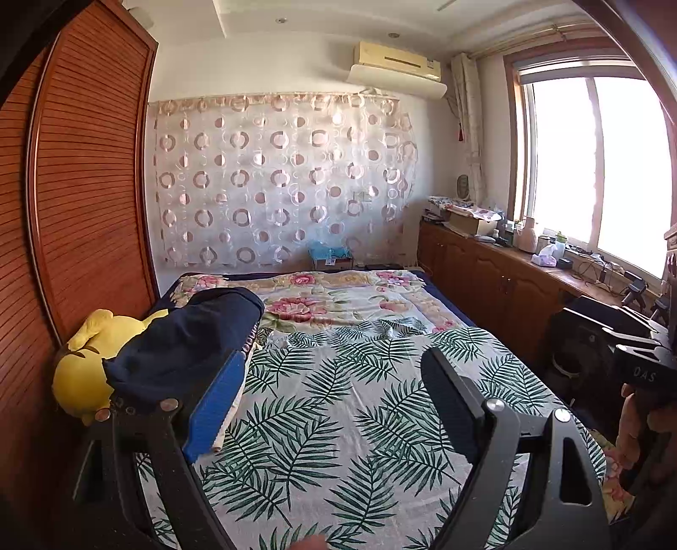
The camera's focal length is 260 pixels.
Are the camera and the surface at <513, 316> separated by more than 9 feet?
no
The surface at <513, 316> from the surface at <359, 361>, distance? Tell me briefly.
They're about 4.4 feet apart.
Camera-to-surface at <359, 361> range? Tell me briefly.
It's about 1.5 feet away.
